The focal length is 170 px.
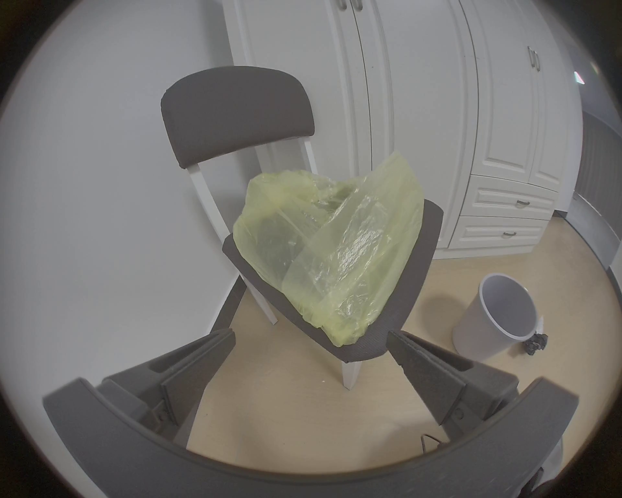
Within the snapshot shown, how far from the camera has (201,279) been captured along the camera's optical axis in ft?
1.772

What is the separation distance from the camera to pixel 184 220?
472 millimetres

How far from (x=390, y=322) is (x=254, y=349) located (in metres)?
0.582

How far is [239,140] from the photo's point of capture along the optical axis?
30.9cm

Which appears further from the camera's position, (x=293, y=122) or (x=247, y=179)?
(x=247, y=179)

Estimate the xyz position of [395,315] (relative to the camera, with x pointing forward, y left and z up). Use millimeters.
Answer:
(158, -90, -70)

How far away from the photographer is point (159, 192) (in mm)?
374

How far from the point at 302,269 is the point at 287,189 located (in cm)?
14.5

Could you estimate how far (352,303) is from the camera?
0.440 feet

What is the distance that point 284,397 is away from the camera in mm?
418

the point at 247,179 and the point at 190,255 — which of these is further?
the point at 247,179

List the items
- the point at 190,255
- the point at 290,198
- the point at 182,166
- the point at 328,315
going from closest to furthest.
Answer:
the point at 328,315
the point at 290,198
the point at 182,166
the point at 190,255

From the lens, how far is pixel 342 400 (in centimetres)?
38.7

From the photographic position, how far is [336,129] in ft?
1.507

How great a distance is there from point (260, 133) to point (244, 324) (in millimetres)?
686

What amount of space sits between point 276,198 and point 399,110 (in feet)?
1.679

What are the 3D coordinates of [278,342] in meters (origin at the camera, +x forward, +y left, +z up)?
(0.572, 0.117, -0.345)

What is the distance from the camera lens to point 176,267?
1.447 feet

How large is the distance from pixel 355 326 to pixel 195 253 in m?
0.593

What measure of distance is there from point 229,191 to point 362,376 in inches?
35.08

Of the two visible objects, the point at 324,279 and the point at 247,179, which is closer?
the point at 324,279

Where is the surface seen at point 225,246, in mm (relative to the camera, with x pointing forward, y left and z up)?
(341, 184, 6)

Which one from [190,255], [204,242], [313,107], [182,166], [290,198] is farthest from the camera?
[204,242]
